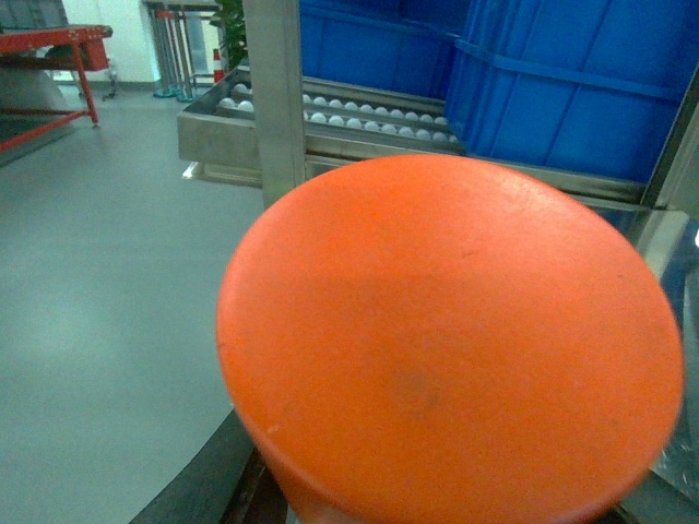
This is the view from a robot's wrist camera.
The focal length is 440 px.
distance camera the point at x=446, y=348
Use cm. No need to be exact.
6
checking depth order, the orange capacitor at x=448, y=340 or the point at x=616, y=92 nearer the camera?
orange capacitor at x=448, y=340
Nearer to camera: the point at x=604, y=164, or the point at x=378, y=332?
point at x=378, y=332
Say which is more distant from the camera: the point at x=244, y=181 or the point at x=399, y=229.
point at x=244, y=181
